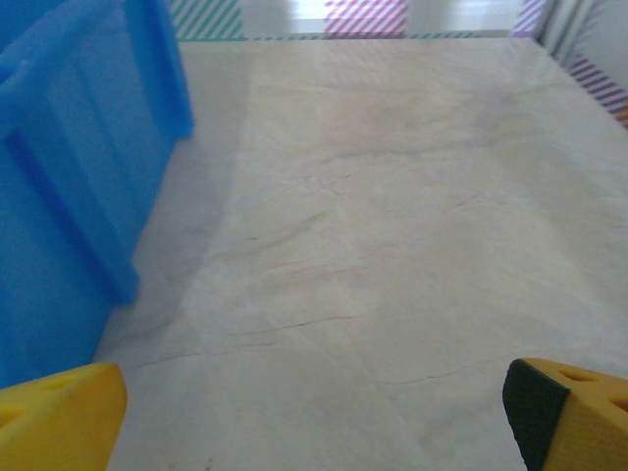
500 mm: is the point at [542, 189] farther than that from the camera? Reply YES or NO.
NO

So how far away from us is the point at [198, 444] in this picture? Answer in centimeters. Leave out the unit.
14.7

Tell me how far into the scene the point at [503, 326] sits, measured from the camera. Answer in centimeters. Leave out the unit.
18.2

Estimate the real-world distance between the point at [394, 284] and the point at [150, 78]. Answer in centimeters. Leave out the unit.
17.4

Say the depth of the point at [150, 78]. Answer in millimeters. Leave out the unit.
212

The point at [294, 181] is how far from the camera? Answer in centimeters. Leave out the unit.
24.8

